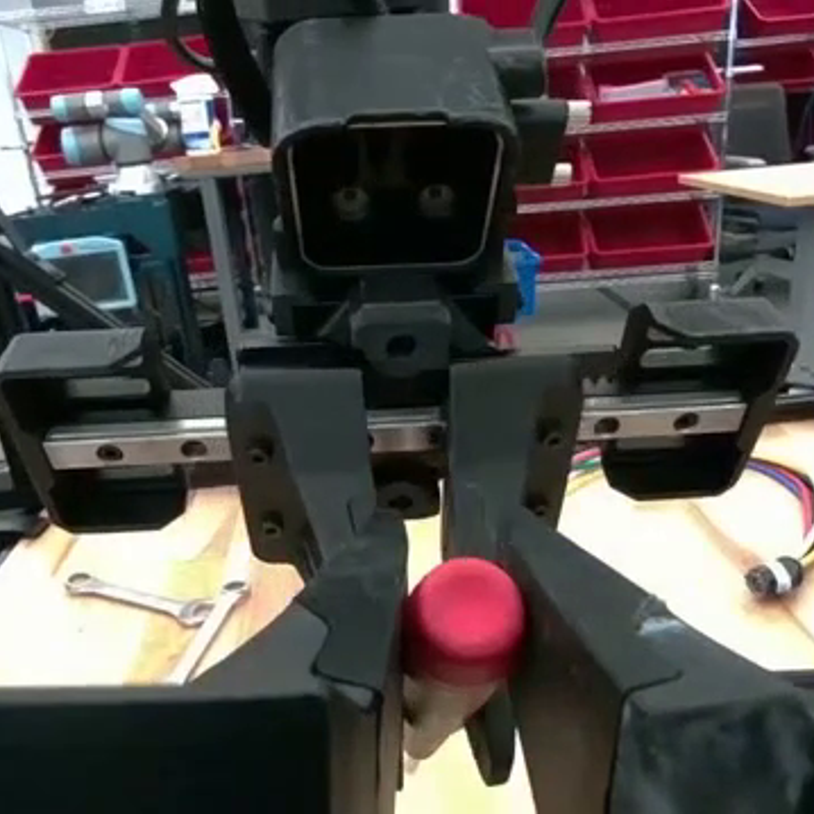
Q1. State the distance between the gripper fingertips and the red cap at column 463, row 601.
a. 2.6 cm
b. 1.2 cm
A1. a

